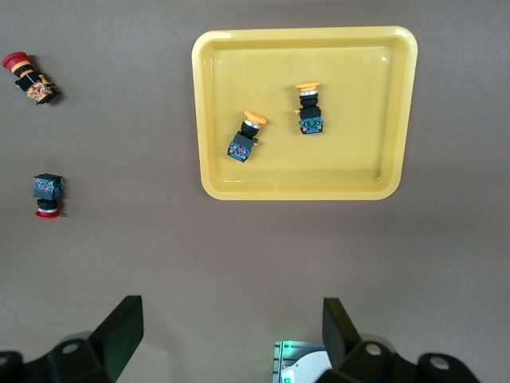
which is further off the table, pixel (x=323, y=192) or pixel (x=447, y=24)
Pixel (x=323, y=192).

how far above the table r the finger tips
39.1 cm.

